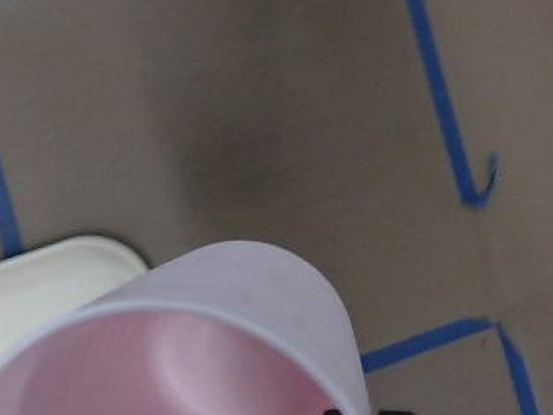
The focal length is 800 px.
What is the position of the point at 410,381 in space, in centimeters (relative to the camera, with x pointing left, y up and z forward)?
(-7.2, -9.3, 43.1)

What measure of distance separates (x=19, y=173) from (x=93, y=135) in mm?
40

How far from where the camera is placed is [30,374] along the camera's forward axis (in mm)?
174

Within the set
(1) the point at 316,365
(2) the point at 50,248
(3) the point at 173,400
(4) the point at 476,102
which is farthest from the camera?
(4) the point at 476,102

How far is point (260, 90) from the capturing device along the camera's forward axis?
416 millimetres

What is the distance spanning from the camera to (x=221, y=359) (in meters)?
0.221

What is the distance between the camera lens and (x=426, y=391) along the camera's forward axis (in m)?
0.432

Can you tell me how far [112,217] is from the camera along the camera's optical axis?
0.410m

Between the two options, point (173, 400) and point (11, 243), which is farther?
point (11, 243)

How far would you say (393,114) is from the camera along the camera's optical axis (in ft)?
1.393

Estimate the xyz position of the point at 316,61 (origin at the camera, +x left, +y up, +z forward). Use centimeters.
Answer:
(-2.1, 7.7, 41.9)

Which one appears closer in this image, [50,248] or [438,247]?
[50,248]

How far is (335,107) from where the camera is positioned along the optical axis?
16.57 inches

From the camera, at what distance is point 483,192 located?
0.431m

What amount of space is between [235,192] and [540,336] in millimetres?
186

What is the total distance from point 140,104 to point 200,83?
0.106 ft

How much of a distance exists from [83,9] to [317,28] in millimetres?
120

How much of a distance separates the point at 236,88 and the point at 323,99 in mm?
46

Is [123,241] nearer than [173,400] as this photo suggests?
No

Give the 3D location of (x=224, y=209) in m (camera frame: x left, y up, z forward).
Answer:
(0.027, -0.001, 0.417)

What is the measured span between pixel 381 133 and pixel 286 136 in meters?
0.051

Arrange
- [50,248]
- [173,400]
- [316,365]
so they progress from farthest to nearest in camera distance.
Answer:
[50,248] > [173,400] > [316,365]

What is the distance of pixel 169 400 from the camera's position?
8.61 inches
